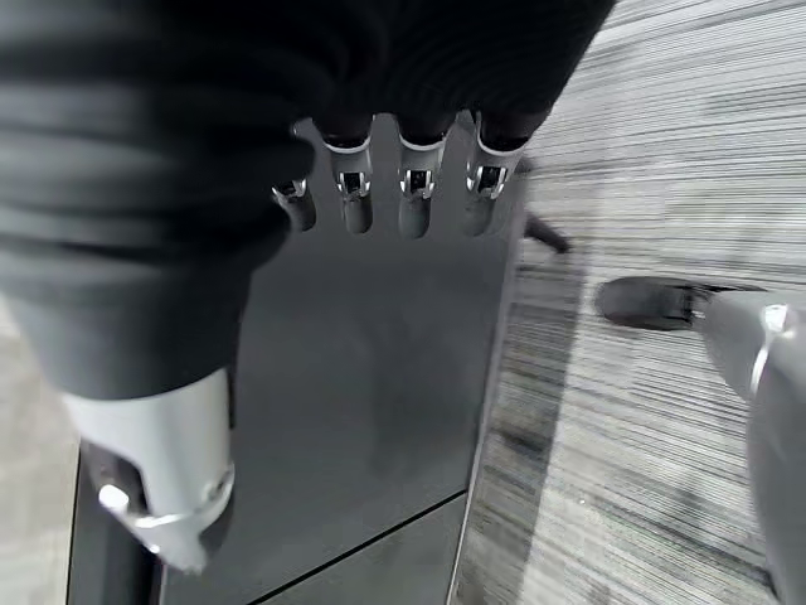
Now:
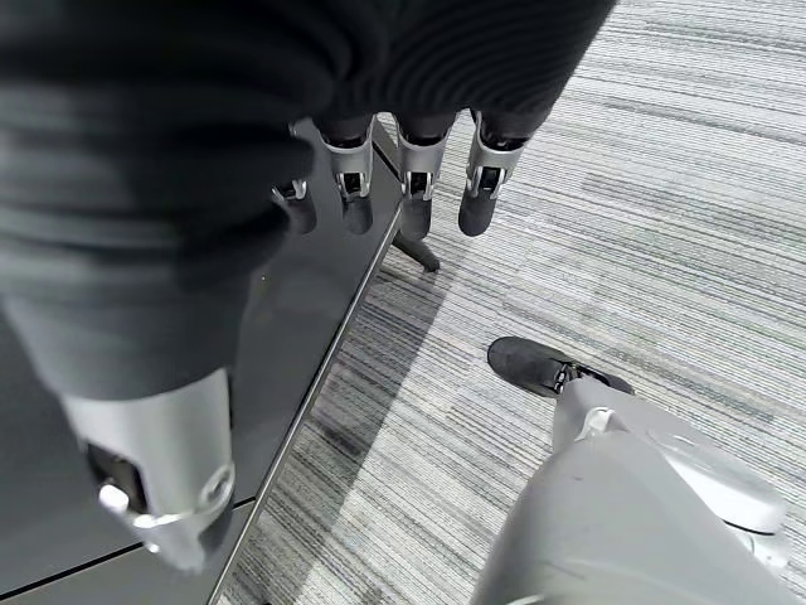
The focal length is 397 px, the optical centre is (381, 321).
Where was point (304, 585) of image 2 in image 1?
[521, 591]
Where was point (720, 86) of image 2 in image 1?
out of view
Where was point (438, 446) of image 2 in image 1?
[631, 426]
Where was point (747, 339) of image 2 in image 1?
out of view
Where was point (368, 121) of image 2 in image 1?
on the gripper
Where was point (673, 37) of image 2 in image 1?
out of view
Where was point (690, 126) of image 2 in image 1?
out of view
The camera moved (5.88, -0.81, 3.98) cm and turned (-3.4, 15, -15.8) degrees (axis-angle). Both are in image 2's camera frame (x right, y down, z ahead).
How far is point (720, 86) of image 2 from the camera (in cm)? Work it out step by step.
In image 1: out of view, so can't triangulate
Estimated depth ≈ 52.5 cm
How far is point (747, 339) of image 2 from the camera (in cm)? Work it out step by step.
In image 1: out of view, so can't triangulate
Estimated depth ≈ 47.3 cm
